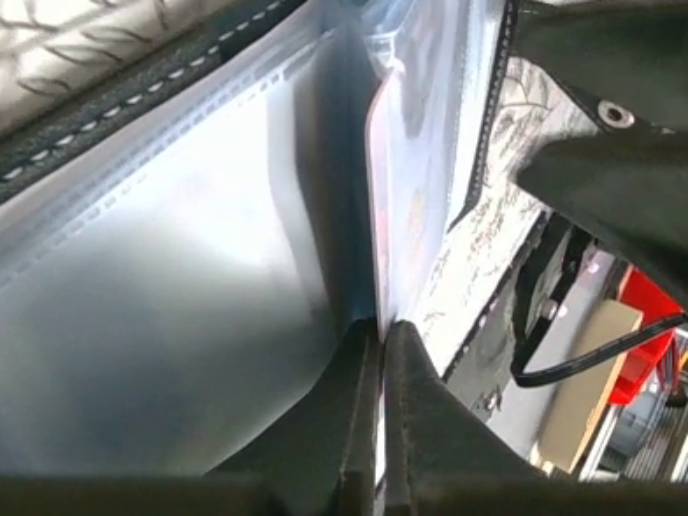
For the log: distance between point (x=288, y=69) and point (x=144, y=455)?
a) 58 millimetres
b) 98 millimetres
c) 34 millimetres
a) 58 millimetres
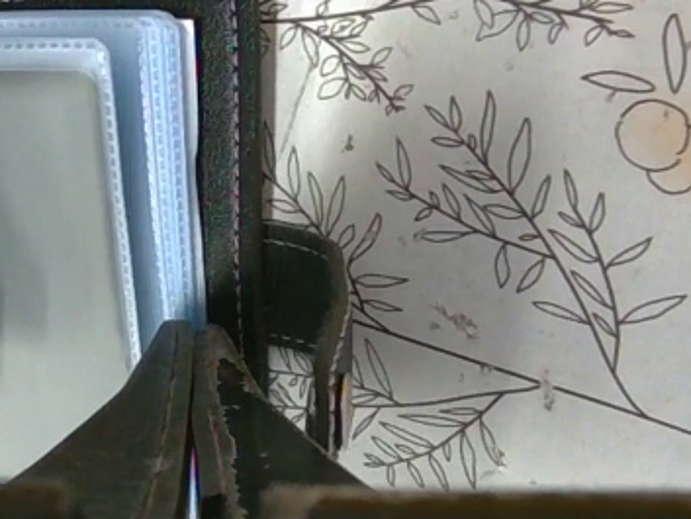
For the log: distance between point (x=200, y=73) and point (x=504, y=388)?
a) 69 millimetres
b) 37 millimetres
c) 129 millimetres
a) 69 millimetres
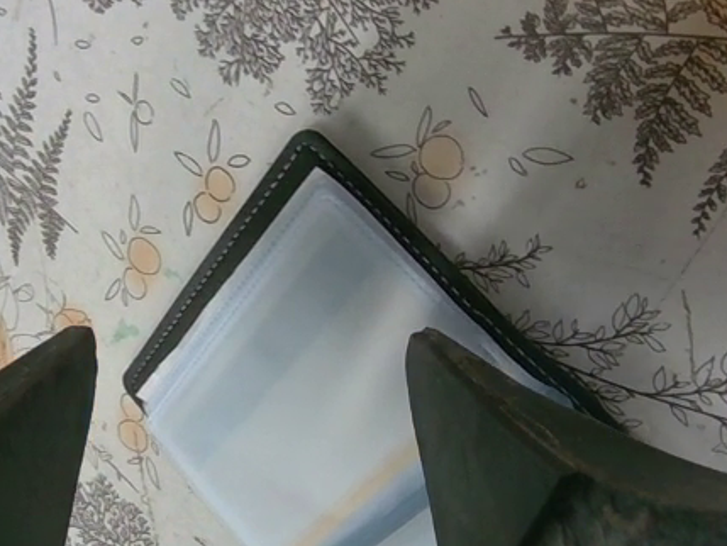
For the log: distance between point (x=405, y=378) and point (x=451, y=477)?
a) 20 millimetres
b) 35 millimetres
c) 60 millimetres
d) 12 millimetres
c) 60 millimetres
